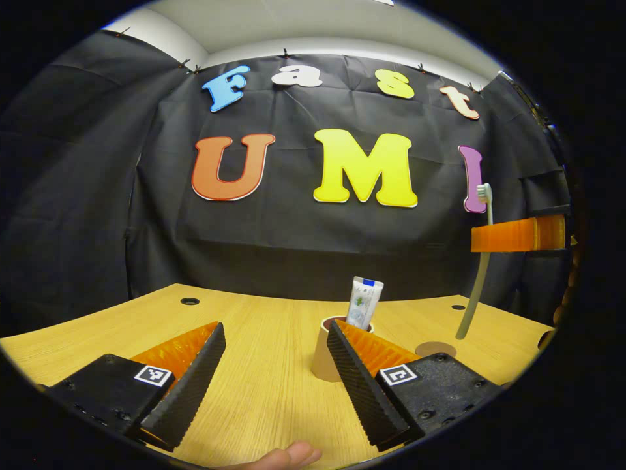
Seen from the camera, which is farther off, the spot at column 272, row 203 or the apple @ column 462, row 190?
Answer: no apple visible
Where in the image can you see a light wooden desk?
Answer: column 263, row 385
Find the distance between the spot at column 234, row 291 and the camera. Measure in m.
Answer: 0.624 metres
